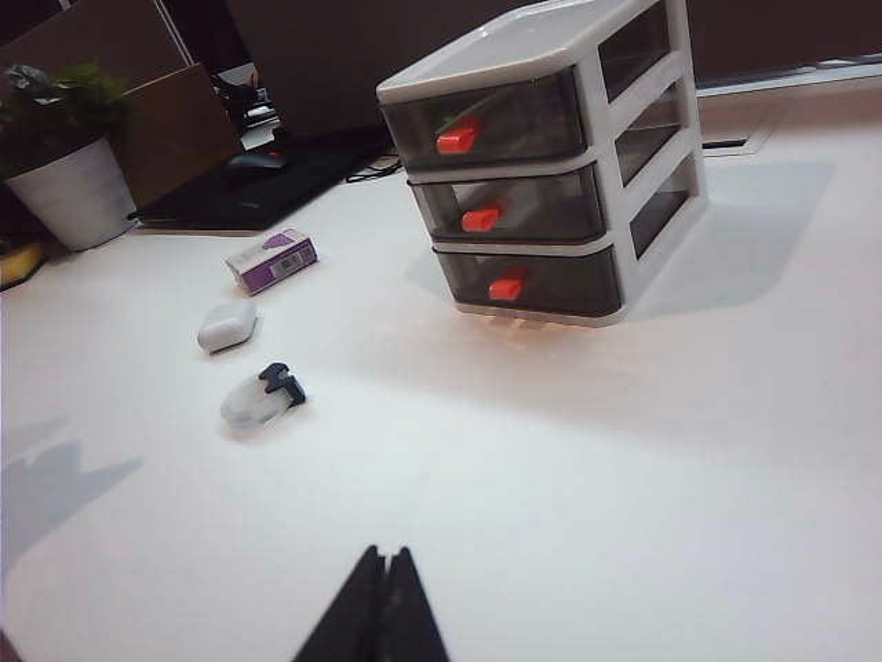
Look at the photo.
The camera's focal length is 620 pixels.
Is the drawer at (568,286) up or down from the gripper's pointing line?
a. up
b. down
b
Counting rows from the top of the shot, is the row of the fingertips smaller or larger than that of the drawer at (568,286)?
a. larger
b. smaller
a
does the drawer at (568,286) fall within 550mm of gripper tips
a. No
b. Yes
b
